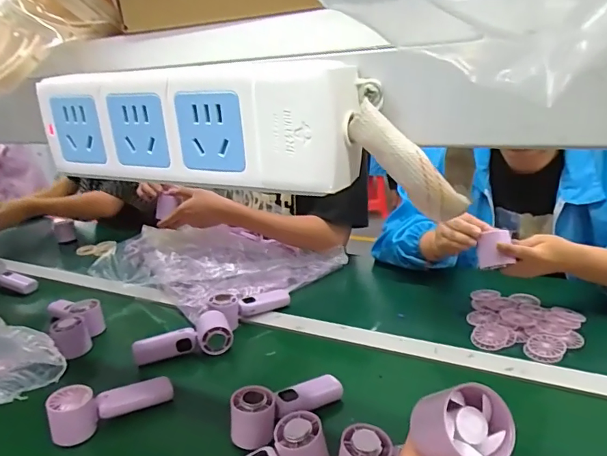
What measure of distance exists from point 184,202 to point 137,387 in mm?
456

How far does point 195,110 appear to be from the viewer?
20.0 centimetres

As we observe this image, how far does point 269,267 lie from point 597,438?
31.56 inches

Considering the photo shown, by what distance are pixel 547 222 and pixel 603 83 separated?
0.86m

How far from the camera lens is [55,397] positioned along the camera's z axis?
0.59 m

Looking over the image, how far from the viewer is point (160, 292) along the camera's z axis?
95.1cm

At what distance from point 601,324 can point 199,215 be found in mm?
785

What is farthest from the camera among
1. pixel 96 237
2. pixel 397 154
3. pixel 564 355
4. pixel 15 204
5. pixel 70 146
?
pixel 96 237

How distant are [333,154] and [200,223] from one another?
895 millimetres

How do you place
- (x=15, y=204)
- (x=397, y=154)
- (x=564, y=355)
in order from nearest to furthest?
(x=397, y=154), (x=564, y=355), (x=15, y=204)

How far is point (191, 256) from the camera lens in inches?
38.96

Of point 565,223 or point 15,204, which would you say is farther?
point 15,204

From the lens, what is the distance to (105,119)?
0.23 metres

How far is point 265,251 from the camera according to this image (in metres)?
1.04

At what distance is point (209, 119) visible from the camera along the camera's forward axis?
19.9cm

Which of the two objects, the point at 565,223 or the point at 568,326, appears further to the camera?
the point at 565,223

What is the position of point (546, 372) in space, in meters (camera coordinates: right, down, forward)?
(0.341, 0.203, 0.650)

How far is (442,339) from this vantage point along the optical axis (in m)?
0.85

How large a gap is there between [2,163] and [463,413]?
1.90 meters

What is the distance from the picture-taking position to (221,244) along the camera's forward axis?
104.3cm

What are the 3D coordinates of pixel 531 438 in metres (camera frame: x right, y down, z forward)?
(0.518, 0.479, 1.053)

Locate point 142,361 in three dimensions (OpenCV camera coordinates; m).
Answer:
(-0.258, 0.215, 0.741)

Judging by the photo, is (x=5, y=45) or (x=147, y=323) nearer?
(x=5, y=45)
